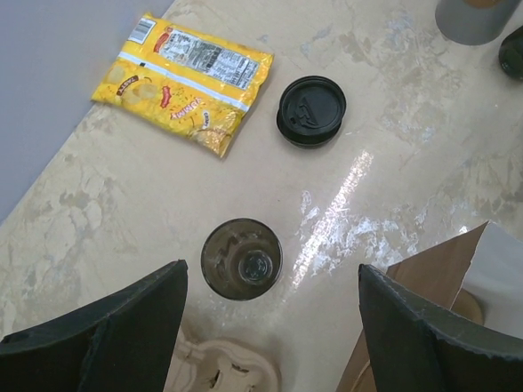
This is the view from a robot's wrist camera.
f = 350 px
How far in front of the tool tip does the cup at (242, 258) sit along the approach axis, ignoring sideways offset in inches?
7.3 inches.
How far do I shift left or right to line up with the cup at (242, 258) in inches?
Left 2.2 inches.
